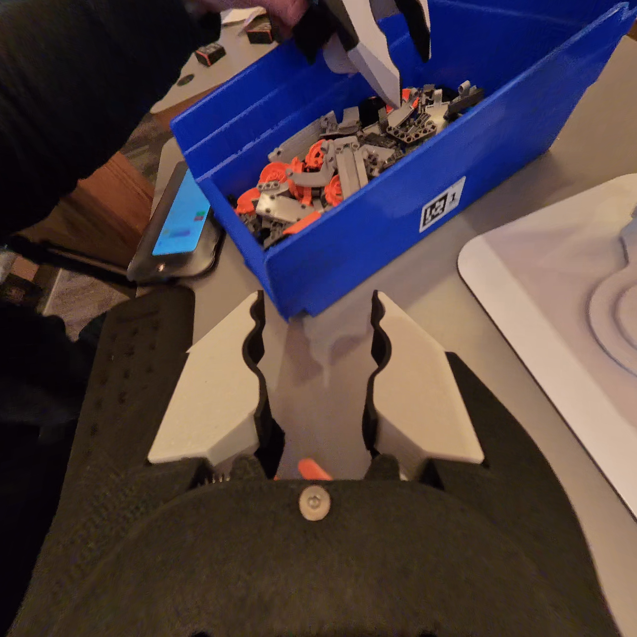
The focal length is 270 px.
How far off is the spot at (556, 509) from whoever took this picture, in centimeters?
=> 5.2 cm.
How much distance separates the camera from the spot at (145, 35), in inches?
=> 8.7 in.
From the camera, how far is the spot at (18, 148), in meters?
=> 0.236 m.
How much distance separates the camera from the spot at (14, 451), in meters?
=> 0.204 m.
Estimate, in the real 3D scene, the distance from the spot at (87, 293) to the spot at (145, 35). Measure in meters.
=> 1.772 m.
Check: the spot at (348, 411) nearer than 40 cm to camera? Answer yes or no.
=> Yes.
